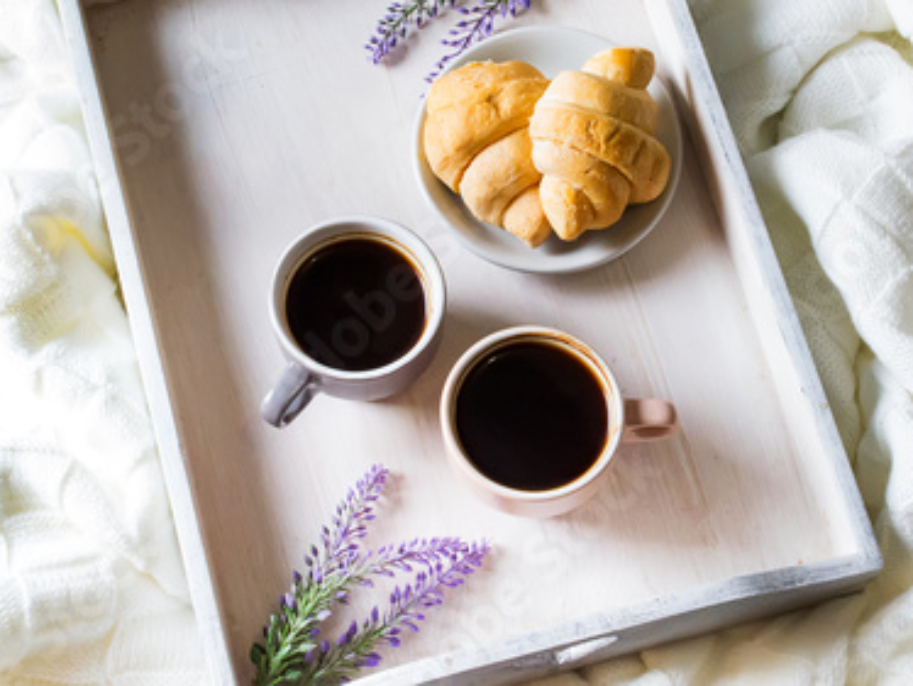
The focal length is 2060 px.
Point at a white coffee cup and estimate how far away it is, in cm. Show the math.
Pixel: (521, 423)
Edge pixels: (440, 423), (674, 418)
Size in pixels = √((674 - 440)² + (423 - 418)²) = 234 px
Actual size ≈ 12.5 cm
Distance from the camera = focal length · actual size / size in pixels = 2060 · 12.5 / 234 = 110.0 cm
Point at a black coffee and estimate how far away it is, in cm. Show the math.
Pixel: (530, 416)
Edge pixels: (462, 382), (601, 450)
Size in pixels = √((601 - 462)² + (450 - 382)²) = 155 px
Actual size ≈ 8.4 cm
Distance from the camera = focal length · actual size / size in pixels = 2060 · 8.4 / 155 = 111.6 cm
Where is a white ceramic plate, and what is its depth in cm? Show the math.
Pixel: (552, 250)
Edge pixels: (548, 272), (552, 28)
Size in pixels = √((552 - 548)² + (272 - 28)²) = 244 px
Actual size ≈ 14.0 cm
Distance from the camera = focal length · actual size / size in pixels = 2060 · 14.0 / 244 = 118.2 cm
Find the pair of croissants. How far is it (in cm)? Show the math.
Pixel: (548, 142)
Edge pixels: (423, 142), (660, 142)
Size in pixels = 660 - 423 = 237 px
Actual size ≈ 13.2 cm
Distance from the camera = focal length · actual size / size in pixels = 2060 · 13.2 / 237 = 114.7 cm
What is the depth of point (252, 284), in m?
1.187
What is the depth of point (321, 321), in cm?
113.0
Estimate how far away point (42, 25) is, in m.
1.246
